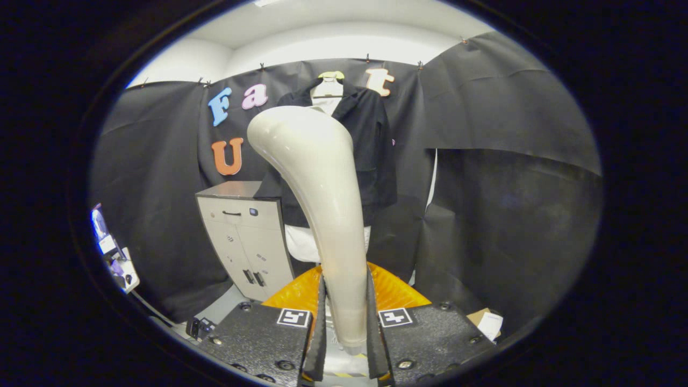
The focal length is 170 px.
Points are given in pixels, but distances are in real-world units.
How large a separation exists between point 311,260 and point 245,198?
401 millimetres

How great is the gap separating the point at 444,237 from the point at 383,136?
0.78 metres

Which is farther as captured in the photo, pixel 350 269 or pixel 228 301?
pixel 228 301

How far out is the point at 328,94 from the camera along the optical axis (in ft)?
1.85

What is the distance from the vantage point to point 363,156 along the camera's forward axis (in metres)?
0.59

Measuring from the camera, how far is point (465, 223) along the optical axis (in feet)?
2.43

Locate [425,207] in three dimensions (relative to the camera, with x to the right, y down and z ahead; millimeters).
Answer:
(529, 92, 1106)

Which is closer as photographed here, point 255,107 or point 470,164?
point 470,164

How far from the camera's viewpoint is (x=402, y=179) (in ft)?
3.49

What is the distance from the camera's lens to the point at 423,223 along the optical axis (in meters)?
1.10

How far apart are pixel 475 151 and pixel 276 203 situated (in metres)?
0.93

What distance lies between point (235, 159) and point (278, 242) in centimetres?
80.3

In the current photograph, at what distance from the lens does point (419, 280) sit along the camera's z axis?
1.09 metres

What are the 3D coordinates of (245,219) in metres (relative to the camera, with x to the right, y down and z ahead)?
(-0.448, 0.117, 0.653)

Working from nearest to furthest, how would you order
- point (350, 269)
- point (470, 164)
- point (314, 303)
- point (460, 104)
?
point (314, 303) < point (350, 269) < point (460, 104) < point (470, 164)

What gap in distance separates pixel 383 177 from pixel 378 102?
33.7 cm

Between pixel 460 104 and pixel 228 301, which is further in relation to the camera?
pixel 228 301

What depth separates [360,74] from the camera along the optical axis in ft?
2.89

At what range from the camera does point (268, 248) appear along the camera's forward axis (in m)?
0.71

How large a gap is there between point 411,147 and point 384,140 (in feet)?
1.66

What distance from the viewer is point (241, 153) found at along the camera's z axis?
40.13 inches

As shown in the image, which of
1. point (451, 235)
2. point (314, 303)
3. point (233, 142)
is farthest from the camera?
point (233, 142)

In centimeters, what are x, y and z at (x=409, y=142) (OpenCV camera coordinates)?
(38.8, -38.9, 101.7)
